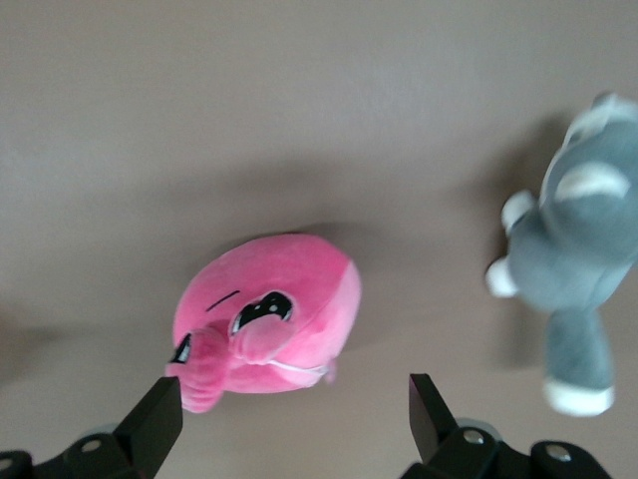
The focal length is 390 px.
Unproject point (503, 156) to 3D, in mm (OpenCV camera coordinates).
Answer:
(189, -88, 397)

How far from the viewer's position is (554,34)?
0.366 m

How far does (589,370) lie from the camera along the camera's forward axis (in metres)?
0.336

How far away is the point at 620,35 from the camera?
0.365 meters

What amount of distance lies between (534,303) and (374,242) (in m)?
0.171

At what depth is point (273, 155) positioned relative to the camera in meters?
0.405

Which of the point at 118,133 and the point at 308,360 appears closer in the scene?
the point at 308,360

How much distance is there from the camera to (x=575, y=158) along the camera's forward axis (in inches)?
11.06

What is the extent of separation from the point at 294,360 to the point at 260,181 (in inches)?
7.66

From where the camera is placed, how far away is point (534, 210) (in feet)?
1.198

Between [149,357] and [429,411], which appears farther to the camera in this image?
[149,357]

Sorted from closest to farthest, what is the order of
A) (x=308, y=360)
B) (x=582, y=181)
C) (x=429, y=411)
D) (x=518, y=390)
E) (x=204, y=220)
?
(x=429, y=411) < (x=582, y=181) < (x=308, y=360) < (x=204, y=220) < (x=518, y=390)

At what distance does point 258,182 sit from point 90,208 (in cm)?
19.2

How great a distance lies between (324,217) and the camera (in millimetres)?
421

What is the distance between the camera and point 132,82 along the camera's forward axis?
0.390 meters

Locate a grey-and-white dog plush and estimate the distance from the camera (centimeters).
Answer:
(579, 249), 30.3 centimeters

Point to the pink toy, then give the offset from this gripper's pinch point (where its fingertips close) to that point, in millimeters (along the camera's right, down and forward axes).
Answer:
[268,320], offset (-24, -7, 94)

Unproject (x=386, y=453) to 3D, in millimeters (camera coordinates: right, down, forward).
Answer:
(85, 278, 502)

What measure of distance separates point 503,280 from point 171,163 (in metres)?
0.376
